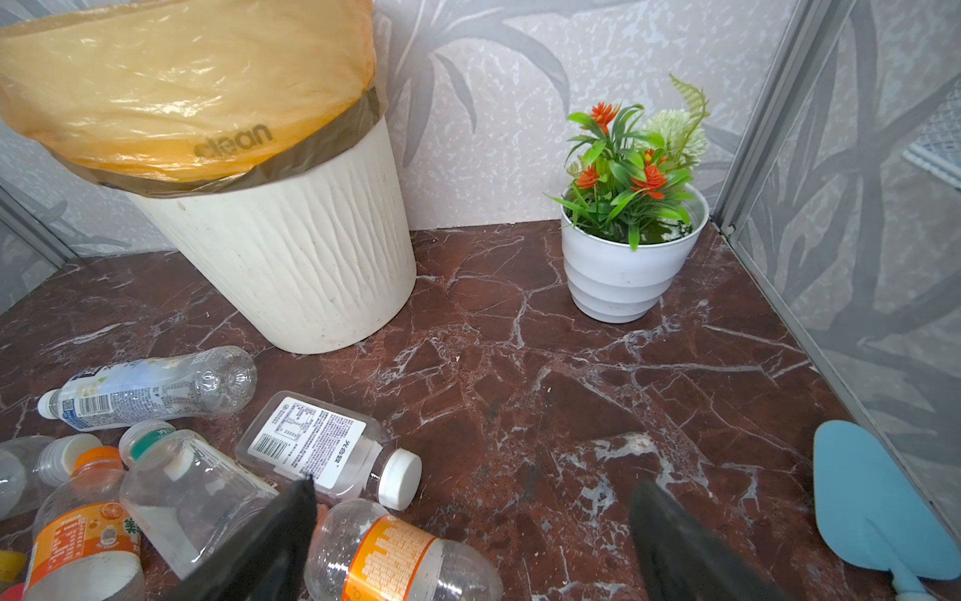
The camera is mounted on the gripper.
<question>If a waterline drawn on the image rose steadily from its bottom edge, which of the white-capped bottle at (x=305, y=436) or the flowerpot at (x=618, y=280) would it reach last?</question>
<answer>the flowerpot</answer>
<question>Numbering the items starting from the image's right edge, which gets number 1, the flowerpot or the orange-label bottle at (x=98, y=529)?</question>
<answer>the flowerpot</answer>
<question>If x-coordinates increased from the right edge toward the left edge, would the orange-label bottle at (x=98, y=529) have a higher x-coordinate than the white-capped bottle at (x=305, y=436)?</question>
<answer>yes</answer>
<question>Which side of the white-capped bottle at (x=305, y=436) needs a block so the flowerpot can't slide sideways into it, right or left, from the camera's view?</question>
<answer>right</answer>
